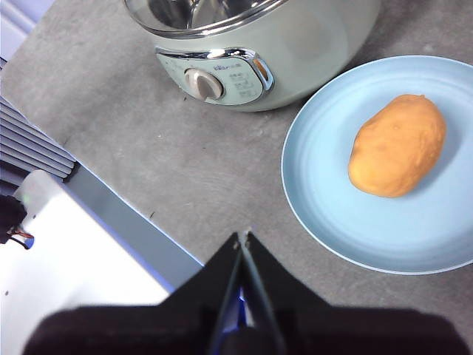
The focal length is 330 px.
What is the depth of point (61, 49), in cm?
61.6
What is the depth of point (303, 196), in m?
0.32
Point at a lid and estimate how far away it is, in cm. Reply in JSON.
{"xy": [171, 18], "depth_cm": 35.4}
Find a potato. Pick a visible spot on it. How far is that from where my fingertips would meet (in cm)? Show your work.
Where the fingertips would meet: pixel (242, 240), depth ≈ 13.4 cm
Potato: pixel (397, 144), depth ≈ 25.4 cm
Forward = object depth - fingertip depth = 25.4 - 13.4 = 12.0 cm
Right of the fingertips ≈ 11.8 cm
Down from the fingertips ≈ -5.0 cm
Total distance = sqrt(forward^2 + right^2 + down^2) = sqrt(12.0^2 + 11.8^2 + (-5.0)^2) = 17.6 cm
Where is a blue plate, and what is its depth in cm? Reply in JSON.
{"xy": [416, 233], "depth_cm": 27.5}
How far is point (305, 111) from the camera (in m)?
0.34
